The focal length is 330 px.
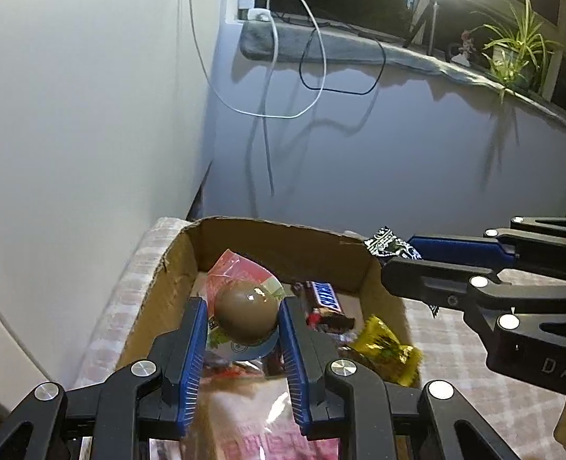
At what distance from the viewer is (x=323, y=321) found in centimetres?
21.7

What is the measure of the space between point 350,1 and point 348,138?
2.841 ft

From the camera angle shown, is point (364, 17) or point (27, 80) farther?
point (364, 17)

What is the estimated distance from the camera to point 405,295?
133 millimetres

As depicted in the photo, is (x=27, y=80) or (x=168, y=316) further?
(x=168, y=316)

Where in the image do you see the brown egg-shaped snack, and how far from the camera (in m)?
(247, 312), 0.111 m

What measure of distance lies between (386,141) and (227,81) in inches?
14.45

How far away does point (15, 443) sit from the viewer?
0.129 ft

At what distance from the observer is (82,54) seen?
0.156 m

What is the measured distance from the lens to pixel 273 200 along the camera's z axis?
790 mm

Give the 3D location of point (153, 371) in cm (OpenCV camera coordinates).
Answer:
(-3.1, 3.6, 7.1)

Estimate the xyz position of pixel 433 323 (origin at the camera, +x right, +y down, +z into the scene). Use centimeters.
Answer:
(14.6, 8.9, 28.0)

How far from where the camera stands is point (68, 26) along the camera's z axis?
13.1cm

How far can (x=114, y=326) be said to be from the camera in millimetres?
219

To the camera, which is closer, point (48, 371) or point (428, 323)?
point (48, 371)

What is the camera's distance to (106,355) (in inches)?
7.85

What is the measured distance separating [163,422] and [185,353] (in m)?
0.023

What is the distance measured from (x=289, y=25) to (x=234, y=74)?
0.152 m
